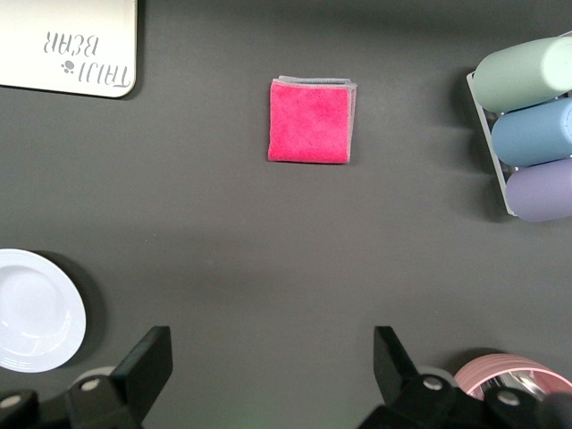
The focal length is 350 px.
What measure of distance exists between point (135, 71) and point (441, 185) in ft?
1.626

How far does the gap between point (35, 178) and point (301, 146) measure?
436 mm

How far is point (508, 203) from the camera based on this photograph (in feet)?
1.554

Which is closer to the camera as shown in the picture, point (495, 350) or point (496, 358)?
point (496, 358)

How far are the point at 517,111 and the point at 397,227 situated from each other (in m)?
0.221

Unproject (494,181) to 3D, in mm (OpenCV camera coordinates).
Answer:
(314, -52, 523)

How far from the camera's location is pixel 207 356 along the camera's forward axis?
0.601 m

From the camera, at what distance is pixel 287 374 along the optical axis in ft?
1.968

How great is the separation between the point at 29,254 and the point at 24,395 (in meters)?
0.560

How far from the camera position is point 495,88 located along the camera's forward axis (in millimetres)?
415

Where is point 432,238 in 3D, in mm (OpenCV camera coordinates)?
(226, 35, 543)

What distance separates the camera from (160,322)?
1.947 ft

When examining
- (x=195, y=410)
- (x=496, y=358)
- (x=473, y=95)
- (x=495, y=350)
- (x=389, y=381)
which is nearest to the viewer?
(x=389, y=381)

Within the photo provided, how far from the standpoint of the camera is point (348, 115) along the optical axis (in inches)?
19.61

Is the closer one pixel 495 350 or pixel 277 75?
pixel 277 75

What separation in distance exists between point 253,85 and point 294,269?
0.960 ft

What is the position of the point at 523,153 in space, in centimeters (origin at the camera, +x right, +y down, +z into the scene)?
(29.0, -7.7, 42.3)

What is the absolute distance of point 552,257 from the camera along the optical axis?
53.9 centimetres

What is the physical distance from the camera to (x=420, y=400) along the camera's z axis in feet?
0.314

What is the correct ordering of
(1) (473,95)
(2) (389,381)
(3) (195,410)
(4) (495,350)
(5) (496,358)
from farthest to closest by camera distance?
(3) (195,410) → (4) (495,350) → (5) (496,358) → (1) (473,95) → (2) (389,381)

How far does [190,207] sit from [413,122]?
0.366m

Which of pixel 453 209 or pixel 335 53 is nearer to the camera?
pixel 335 53

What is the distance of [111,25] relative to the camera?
1.654 ft
